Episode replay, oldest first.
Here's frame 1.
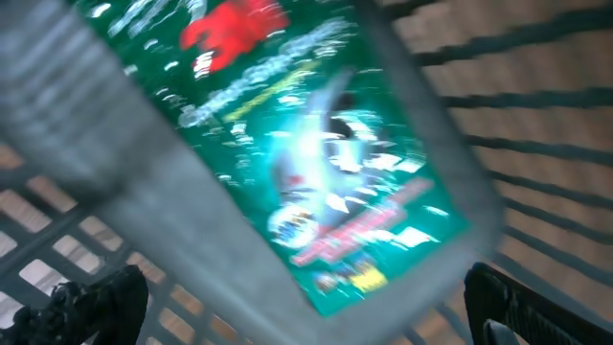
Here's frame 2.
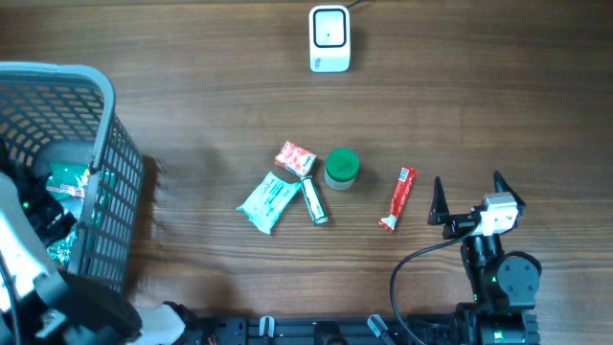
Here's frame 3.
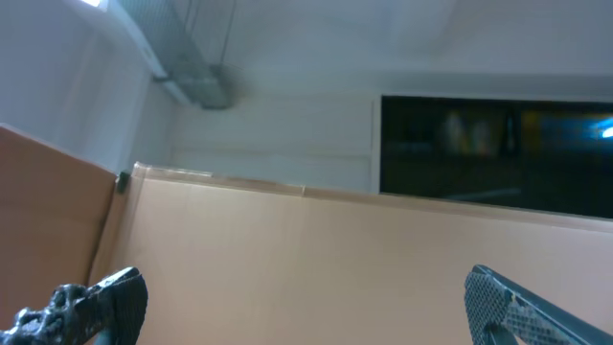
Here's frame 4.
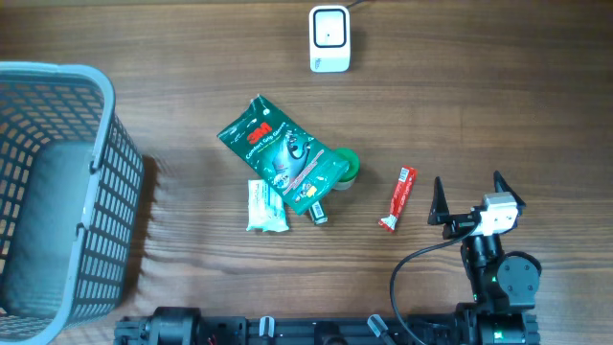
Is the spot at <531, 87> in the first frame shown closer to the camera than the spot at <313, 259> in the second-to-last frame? Yes
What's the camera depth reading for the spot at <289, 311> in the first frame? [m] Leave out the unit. 0.248
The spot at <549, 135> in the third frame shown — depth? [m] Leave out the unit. 2.015
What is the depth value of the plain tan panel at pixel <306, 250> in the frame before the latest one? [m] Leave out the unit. 0.843
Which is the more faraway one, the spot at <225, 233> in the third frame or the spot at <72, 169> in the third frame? spot at <225, 233> in the third frame
